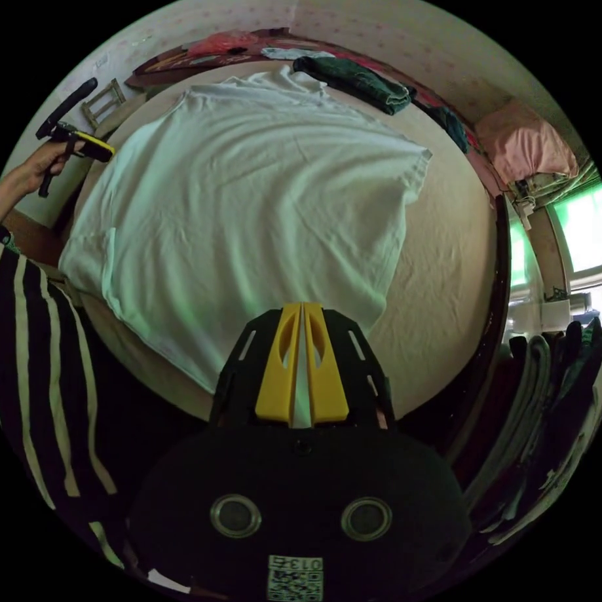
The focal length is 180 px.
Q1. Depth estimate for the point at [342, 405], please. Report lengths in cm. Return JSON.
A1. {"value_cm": 5.9}

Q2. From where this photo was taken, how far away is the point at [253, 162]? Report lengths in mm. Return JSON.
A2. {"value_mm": 187}

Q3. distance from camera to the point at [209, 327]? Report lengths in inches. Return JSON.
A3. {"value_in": 6.4}

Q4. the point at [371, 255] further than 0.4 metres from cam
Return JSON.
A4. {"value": false}

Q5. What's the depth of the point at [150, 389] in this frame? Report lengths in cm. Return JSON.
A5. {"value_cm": 14.5}

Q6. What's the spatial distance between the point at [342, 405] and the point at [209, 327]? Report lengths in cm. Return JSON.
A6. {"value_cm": 14.5}

